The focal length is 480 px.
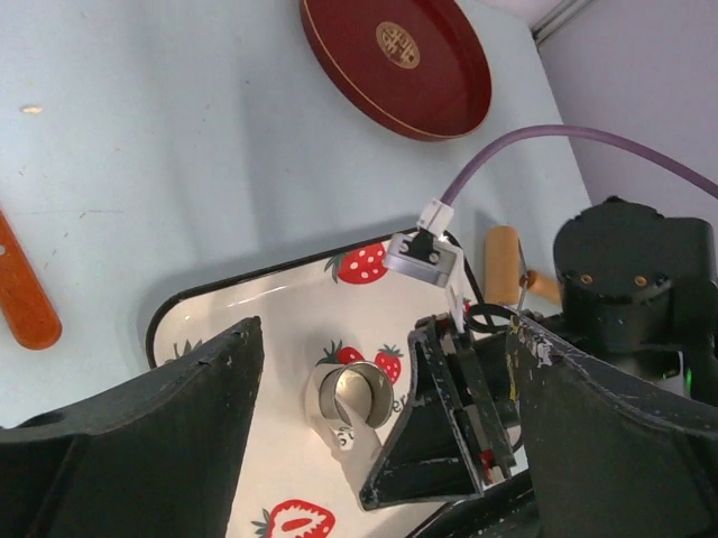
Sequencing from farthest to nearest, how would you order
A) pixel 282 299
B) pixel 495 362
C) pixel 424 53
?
pixel 424 53 > pixel 282 299 > pixel 495 362

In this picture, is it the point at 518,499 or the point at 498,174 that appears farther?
the point at 498,174

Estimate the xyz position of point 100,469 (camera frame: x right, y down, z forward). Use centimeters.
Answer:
(-3.6, 2.8, 6.8)

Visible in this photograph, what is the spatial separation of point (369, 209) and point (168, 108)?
21.6 cm

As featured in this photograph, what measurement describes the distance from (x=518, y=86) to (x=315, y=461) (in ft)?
2.18

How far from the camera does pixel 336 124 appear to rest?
53.8 cm

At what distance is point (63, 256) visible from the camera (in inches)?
14.15

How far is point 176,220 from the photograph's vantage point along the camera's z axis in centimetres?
41.1

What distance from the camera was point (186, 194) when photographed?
42.2 centimetres

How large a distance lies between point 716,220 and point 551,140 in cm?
27.5

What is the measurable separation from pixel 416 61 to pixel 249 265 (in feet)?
1.28

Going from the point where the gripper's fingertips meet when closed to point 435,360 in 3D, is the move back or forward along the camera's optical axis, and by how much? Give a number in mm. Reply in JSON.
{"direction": "forward", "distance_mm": 121}

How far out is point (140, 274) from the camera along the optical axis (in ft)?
1.26

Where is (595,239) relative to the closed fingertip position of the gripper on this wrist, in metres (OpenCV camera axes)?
(0.103, -0.033, 0.069)

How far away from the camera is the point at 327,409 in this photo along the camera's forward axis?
413 millimetres

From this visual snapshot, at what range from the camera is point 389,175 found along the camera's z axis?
21.99 inches

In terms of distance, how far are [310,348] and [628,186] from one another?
657 millimetres

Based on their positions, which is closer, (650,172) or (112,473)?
(112,473)

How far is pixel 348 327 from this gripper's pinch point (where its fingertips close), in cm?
31.6

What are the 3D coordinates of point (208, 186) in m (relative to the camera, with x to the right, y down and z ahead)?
(-0.133, -0.073, 0.436)

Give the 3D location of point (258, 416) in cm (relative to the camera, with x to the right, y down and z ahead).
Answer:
(-8.0, 11.8, 39.3)

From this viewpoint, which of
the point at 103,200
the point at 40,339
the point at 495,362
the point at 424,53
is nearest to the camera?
the point at 495,362

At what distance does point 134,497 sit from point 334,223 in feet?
1.40

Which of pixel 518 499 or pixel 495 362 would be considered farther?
pixel 518 499

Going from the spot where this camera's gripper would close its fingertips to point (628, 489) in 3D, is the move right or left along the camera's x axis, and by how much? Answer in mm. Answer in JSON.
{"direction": "right", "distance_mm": 34}

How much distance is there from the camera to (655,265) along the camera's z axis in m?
0.20

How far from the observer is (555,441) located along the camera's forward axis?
0.338ft
